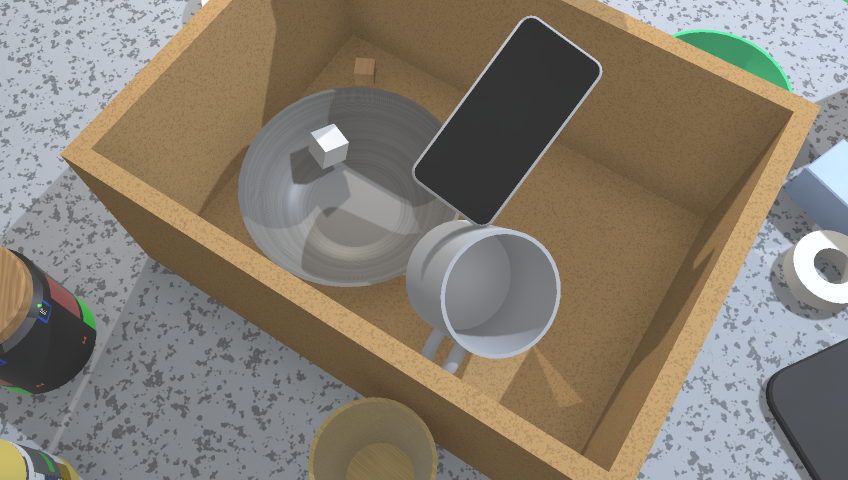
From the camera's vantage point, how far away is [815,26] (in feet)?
2.41

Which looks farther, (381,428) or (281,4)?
(281,4)

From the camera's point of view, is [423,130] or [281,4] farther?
[423,130]

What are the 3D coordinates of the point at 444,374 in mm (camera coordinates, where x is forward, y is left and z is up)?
(418, -12, -76)

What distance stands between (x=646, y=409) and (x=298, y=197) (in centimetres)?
35.4

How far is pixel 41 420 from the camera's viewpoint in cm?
57.4

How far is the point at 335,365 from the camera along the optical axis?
1.763 feet

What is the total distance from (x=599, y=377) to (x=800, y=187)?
246 mm

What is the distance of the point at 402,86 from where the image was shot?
0.70 m

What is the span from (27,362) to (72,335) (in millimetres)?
40

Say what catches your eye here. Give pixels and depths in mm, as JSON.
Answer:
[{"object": "phone", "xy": [506, 121], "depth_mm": 510}, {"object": "mug", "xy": [482, 290], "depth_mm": 585}]

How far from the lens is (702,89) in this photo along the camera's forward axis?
52.1 centimetres

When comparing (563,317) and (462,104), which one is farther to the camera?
(563,317)

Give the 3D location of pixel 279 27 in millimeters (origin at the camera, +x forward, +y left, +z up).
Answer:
(600, 117, 172)

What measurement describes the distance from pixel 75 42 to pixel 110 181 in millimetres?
330

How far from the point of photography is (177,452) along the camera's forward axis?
0.56 m

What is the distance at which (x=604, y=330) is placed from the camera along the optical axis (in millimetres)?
603

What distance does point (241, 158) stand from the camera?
0.66 meters
